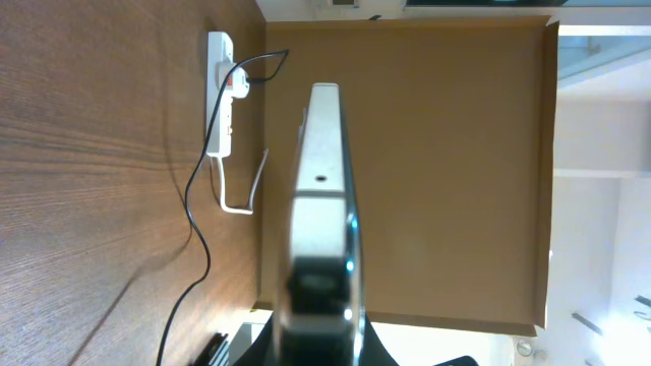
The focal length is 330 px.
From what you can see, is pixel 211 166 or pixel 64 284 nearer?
pixel 64 284

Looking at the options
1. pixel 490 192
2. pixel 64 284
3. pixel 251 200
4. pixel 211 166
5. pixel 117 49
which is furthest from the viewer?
pixel 490 192

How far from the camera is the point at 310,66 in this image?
0.94 meters

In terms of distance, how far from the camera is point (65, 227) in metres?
0.27

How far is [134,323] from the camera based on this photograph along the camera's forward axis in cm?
37.0

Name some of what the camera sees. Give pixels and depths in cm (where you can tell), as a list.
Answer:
- phone [324, 174]
- socket [220, 112]: 54.5 cm
- brown board [447, 174]: 89.5 cm

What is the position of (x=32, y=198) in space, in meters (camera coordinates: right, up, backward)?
(-0.218, -0.011, -0.242)

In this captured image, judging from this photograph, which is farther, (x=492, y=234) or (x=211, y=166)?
(x=492, y=234)

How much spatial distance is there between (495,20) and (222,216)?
33.72 inches

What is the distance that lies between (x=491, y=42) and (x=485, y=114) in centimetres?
19.4

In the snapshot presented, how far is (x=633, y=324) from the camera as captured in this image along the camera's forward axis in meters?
2.12

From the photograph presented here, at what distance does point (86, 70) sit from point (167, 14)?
173mm

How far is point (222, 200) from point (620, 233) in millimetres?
2711

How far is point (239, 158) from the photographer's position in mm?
727

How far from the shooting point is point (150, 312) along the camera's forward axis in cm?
39.9

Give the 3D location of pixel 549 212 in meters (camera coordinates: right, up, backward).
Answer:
(0.579, -0.076, -0.847)

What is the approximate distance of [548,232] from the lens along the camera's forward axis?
2.799 ft

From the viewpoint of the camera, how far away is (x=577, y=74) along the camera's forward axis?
1626mm
